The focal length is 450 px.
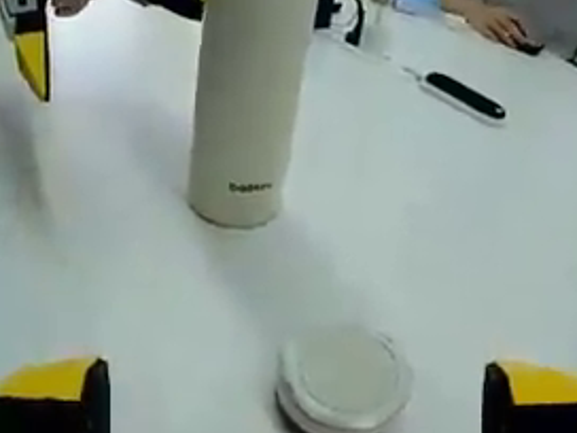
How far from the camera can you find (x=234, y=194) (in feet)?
0.94

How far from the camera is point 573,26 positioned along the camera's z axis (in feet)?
2.87

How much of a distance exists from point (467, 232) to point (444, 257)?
0.140ft

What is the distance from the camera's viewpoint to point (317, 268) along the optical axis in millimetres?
284

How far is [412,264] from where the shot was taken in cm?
29.8

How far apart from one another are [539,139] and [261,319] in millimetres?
444

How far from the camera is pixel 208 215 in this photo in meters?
0.30

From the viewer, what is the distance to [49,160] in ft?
1.06

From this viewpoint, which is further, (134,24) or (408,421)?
(134,24)

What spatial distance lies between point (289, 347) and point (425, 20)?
91.3 cm

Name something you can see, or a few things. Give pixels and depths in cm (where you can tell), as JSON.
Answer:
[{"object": "desk", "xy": [544, 266], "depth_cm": 31.1}, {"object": "water cup", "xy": [251, 58]}]

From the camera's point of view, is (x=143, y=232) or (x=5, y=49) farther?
(x=5, y=49)

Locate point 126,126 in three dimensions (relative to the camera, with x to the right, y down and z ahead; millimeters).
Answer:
(-146, -79, 379)

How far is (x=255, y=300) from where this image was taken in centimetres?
25.8

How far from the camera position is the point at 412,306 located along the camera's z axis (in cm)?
26.9

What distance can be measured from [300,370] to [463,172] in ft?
0.94

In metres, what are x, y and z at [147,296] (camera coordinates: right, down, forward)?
(-0.081, 0.047, 0.247)

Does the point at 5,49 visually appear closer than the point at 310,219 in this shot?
No
